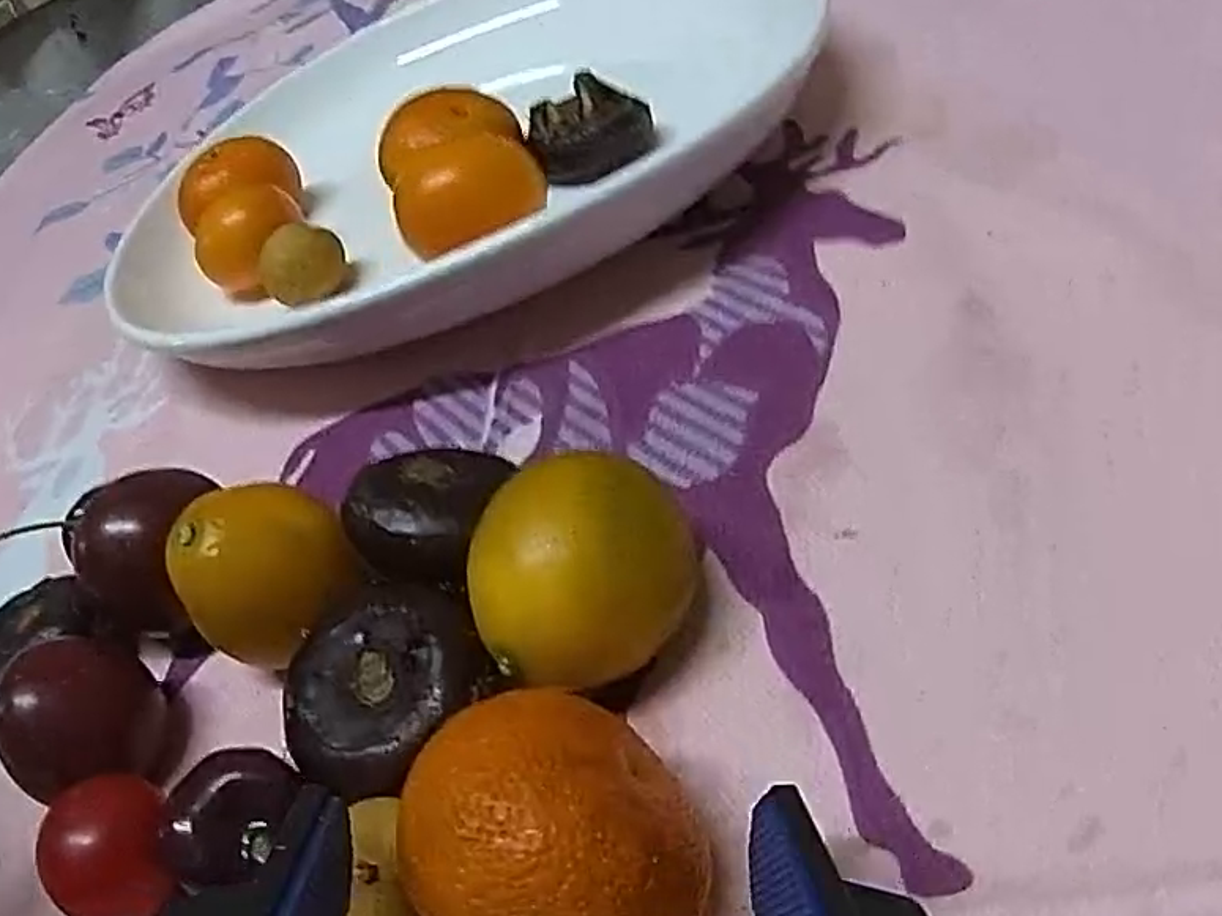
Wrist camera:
What does the small yellow fruit @ 587,562 measure across? (in mm) Answer: 38mm
What distance separates the red cherry tomato @ 104,874 from the camera? (in mm) Answer: 158mm
Is the small yellow fruit @ 587,562 nearer the camera than the white plate @ 708,27, or is it the reverse? Answer: the small yellow fruit
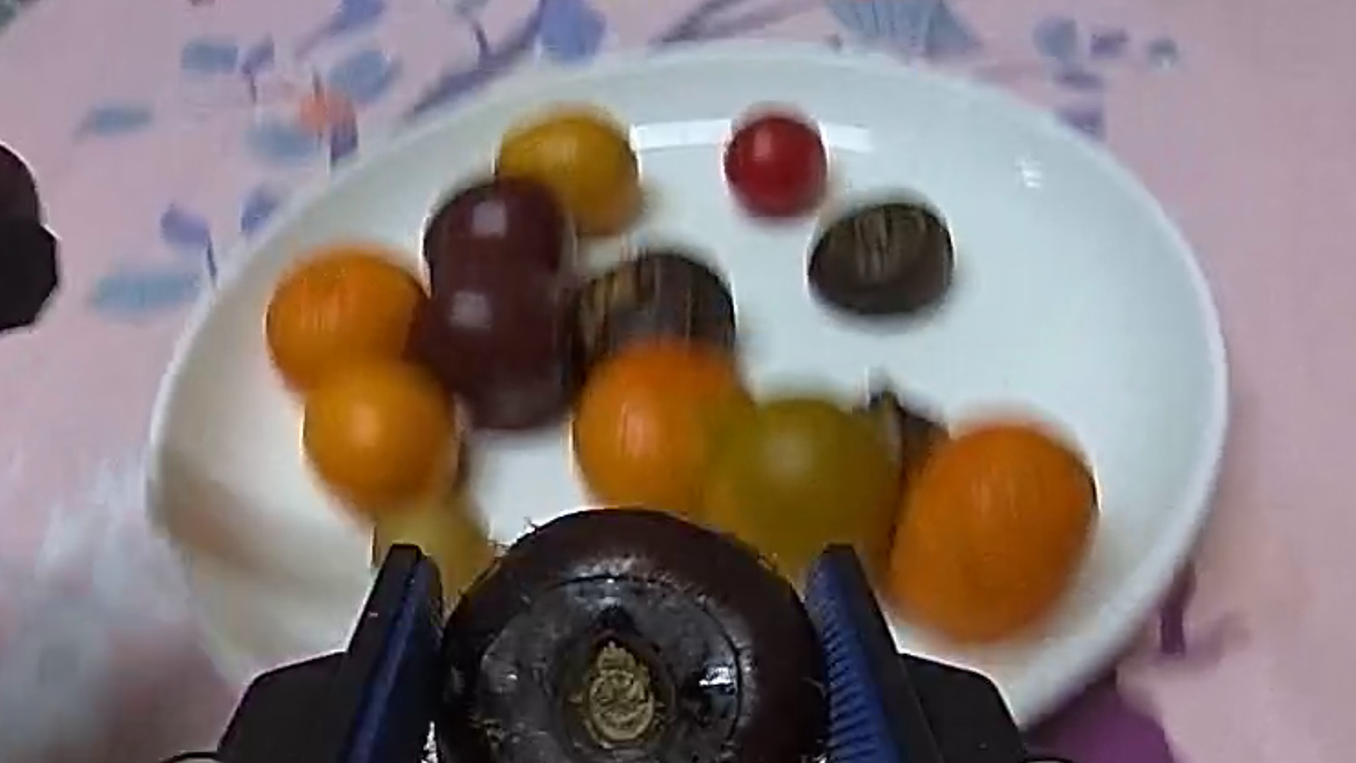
What does the dark cherry @ 491,329 measure across? (in mm) Answer: 36mm
What distance separates the dark cherry @ 491,329 from the camera? (in mm) Answer: 259mm
